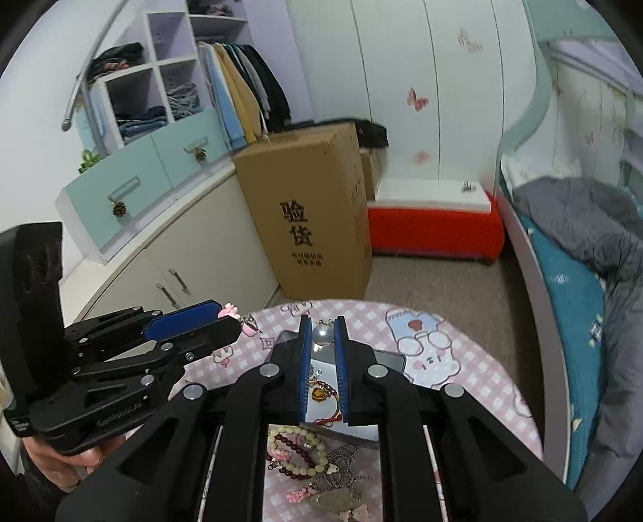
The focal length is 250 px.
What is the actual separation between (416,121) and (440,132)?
0.150 meters

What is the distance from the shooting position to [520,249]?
33.57 inches

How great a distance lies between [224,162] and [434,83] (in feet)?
3.805

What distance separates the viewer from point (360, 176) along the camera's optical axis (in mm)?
1058

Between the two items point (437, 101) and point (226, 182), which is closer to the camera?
point (226, 182)

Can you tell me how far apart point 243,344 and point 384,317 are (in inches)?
8.40

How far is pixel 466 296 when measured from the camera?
44.37 inches

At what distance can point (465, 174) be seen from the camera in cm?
124.1

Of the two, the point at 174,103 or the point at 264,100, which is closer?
the point at 174,103

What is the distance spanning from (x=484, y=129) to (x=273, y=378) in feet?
5.041

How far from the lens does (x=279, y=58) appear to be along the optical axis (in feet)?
3.414

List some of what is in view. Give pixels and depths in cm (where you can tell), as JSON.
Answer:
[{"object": "green pendant", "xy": [333, 499]}, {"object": "pearl", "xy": [322, 334], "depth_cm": 12.7}]

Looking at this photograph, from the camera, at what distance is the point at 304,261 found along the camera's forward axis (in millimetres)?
1145

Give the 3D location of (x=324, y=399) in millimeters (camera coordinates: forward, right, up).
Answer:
(262, 4, -163)

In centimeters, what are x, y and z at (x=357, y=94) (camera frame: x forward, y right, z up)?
(116.3, 20.4, 94.3)

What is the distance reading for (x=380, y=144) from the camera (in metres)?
1.166

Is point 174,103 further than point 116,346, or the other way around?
point 174,103

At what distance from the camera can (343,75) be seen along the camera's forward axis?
1103mm
